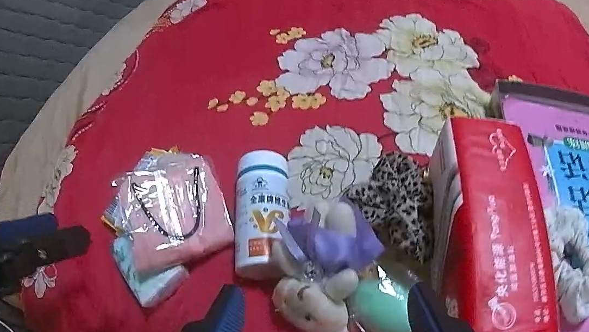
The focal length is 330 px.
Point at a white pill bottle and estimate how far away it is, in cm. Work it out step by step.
Position in the image: (259, 220)
Edges: (234, 216), (289, 212)
Span in pixels = sqrt((289 - 234)^2 + (216 - 212)^2) = 55 px
Real span ≈ 4.7 cm
Distance from the camera = focal length * real span / span in pixels = 330 * 4.7 / 55 = 28.2 cm
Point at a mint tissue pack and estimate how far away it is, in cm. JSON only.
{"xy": [148, 274], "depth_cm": 25.8}
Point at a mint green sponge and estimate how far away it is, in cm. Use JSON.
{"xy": [380, 302], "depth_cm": 22.5}
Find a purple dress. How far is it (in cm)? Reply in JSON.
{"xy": [322, 259], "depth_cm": 21.4}
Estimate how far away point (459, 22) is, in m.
0.460
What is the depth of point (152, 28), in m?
0.562
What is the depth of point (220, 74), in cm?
43.9
